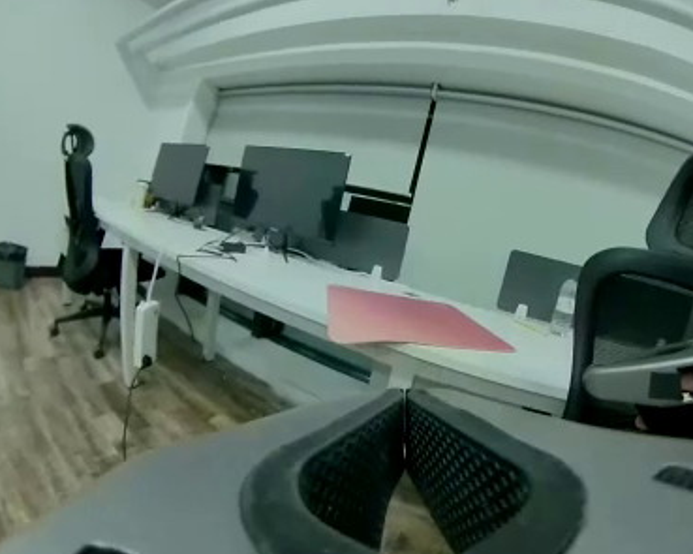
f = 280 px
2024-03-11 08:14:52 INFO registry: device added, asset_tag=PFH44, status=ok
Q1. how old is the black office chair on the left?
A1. Can't tell from a photo.

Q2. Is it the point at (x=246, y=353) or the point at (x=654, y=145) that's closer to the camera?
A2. The point at (x=654, y=145)

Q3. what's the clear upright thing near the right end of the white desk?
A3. It's a plastic bottle.

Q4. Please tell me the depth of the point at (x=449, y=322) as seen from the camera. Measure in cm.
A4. Around 74.7 cm

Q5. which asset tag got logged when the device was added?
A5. The logged asset tag is PFH44.

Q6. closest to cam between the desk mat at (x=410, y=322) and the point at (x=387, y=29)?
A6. The desk mat at (x=410, y=322)

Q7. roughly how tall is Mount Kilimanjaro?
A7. It's about 5,895 m above sea level.

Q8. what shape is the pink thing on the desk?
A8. It's a flat rectangle.

